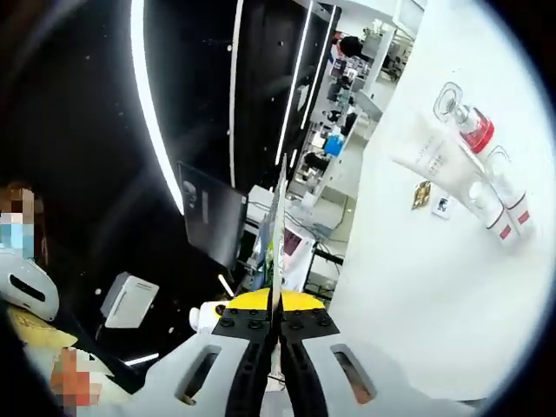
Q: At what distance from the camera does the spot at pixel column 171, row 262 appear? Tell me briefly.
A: The camera sees the spot at pixel column 171, row 262 at a depth of 297 cm.
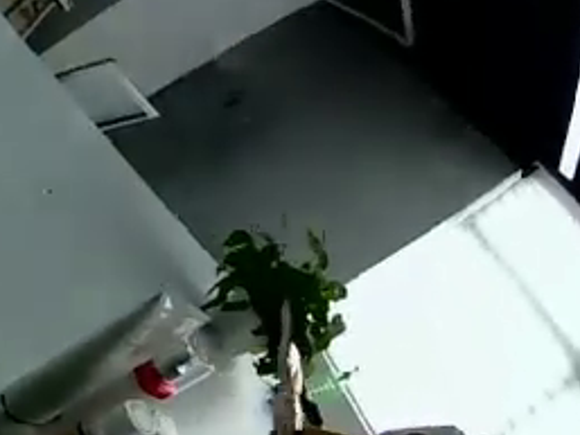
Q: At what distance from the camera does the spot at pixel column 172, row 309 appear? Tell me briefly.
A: The camera sees the spot at pixel column 172, row 309 at a depth of 28 cm.
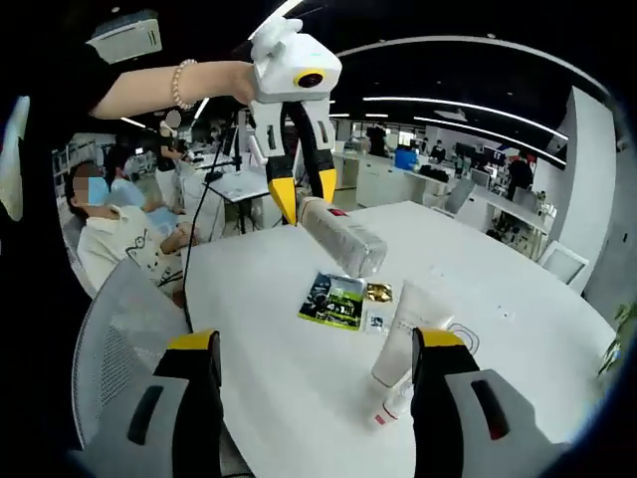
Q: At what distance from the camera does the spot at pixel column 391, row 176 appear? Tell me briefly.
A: The camera sees the spot at pixel column 391, row 176 at a depth of 256 cm.
